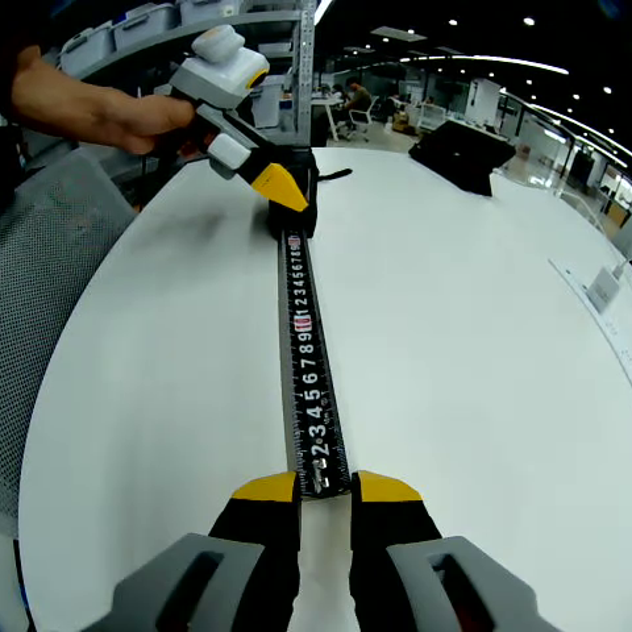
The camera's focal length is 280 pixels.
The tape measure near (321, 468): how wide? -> About 2.4 cm.
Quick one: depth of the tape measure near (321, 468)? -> Roughly 11.2 cm.
